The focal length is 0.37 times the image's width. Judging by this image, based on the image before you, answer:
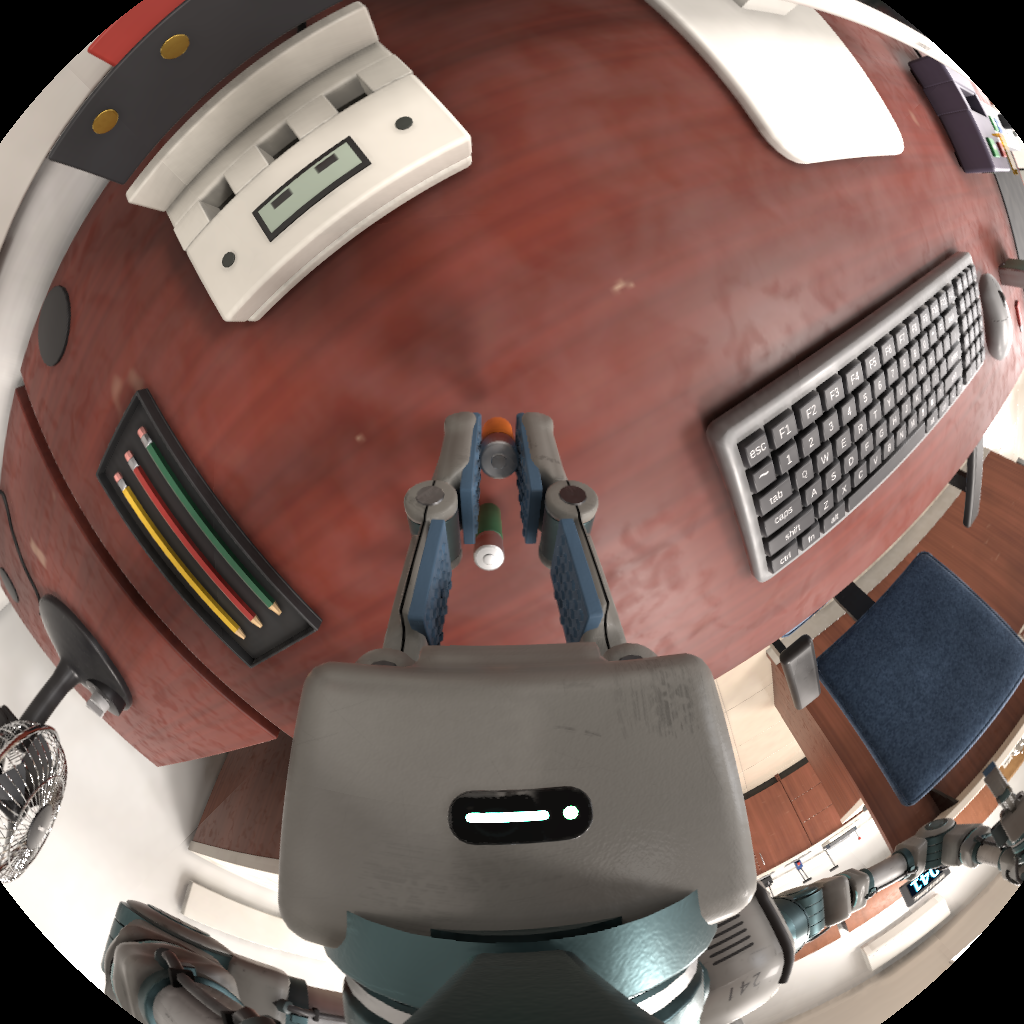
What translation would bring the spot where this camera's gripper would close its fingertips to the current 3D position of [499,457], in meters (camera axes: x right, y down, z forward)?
(0.000, 0.000, -0.007)

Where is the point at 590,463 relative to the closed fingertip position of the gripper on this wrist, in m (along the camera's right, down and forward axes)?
(0.048, -0.009, 0.071)

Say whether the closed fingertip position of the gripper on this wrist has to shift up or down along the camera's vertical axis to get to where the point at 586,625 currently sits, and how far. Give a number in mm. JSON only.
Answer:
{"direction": "down", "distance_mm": 43}

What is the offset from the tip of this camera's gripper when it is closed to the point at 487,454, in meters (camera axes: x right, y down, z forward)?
(-0.004, -0.002, -0.006)

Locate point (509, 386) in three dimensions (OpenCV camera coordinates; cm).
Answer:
(-0.1, -6.4, 18.6)

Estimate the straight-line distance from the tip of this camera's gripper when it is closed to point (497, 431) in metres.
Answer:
0.014

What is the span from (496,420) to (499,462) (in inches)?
1.60

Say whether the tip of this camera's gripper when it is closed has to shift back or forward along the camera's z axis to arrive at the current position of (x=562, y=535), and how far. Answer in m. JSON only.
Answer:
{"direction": "back", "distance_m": 0.039}

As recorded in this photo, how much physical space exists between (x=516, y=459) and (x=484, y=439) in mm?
17

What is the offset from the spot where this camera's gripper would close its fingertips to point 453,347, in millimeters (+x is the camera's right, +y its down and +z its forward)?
(-24, -64, 41)

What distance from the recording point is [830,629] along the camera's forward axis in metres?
1.232

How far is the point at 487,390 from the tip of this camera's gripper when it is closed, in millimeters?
68

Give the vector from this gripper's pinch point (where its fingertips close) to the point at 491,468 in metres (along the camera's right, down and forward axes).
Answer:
(-0.002, 0.003, -0.004)

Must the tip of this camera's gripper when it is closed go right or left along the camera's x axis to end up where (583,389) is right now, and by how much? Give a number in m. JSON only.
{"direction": "right", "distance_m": 0.042}

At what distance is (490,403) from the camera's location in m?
0.189

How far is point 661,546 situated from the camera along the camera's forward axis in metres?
0.232

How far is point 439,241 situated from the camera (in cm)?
15.3

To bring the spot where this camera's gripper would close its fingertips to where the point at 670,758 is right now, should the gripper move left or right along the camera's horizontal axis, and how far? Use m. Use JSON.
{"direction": "right", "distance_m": 0.028}

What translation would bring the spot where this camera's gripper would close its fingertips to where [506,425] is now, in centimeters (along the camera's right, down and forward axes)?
(0.2, -1.8, 2.3)
